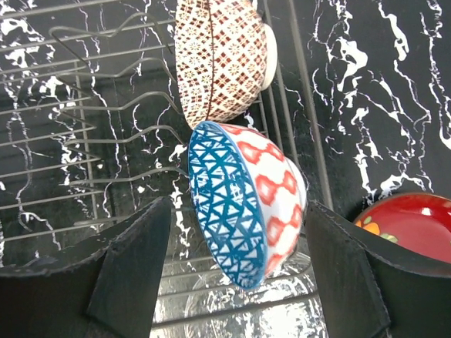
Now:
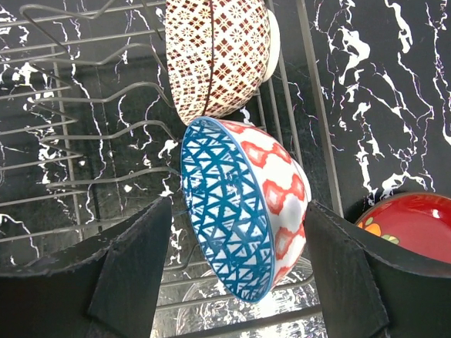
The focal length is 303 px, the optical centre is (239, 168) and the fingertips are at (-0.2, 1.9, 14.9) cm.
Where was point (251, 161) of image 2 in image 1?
[246, 158]
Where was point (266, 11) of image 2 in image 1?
[262, 26]
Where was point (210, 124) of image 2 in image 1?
[212, 127]
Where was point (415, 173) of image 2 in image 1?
[413, 175]
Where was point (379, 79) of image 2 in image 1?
[377, 86]
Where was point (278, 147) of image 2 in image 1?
[272, 147]
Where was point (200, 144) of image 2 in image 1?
[205, 146]
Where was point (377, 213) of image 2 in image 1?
[375, 212]
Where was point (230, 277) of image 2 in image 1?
[232, 268]
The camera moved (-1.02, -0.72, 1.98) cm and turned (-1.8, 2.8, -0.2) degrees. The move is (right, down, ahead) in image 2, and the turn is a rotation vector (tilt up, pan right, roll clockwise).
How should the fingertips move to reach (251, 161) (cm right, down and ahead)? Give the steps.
Match in image 1: (246, 158)
Lens distortion: small
With the camera's turn undone = (246, 158) rotated by (1.8, -2.8, 0.2) degrees = (231, 148)
Disparity in x = 231 - 251 = -20 px
Pixels from centre = 231 - 239 = -8 px
Depth = (focal length * move right - pixels from centre * move ahead) / disparity = (303 * (-1.02) - (-8) * 1.98) / (-20) = (-309.06 - (-15.84)) / (-20) = -293.22 / (-20) = 14.7 cm
Right of the camera = (x - centre x) * depth / focal length = (251 - 239) * 14.7 / 303 = 0.6 cm
Down from the camera = (y - centre y) * depth / focal length = (161 - 168) * 14.7 / 303 = -0.3 cm
Offset = (right, down, depth) - fingertips = (0.6, -0.3, 14.7) - (-0.2, 1.9, 14.9) = (0.8, -2.2, -0.2) cm
Is that point where the fingertips would close? no
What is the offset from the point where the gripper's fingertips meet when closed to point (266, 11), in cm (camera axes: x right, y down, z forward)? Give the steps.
Match in image 1: (262, 26)
Lens distortion: small
With the camera's turn undone = (262, 26) rotated by (1.8, -2.8, 0.2) degrees = (248, 15)
Disparity in x = 248 - 266 = -18 px
Pixels from centre = 248 - 239 = 9 px
Depth = (focal length * move right - pixels from centre * move ahead) / disparity = (303 * (-1.02) - 9 * 1.98) / (-18) = (-309.06 - 17.82) / (-18) = -326.88 / (-18) = 18.2 cm
Right of the camera ≈ 1.7 cm
Down from the camera ≈ -9.6 cm
Offset = (right, down, depth) - fingertips = (1.7, -9.6, 18.2) - (-0.2, 1.9, 14.9) = (1.9, -11.5, 3.3) cm
Is that point where the fingertips would close? no
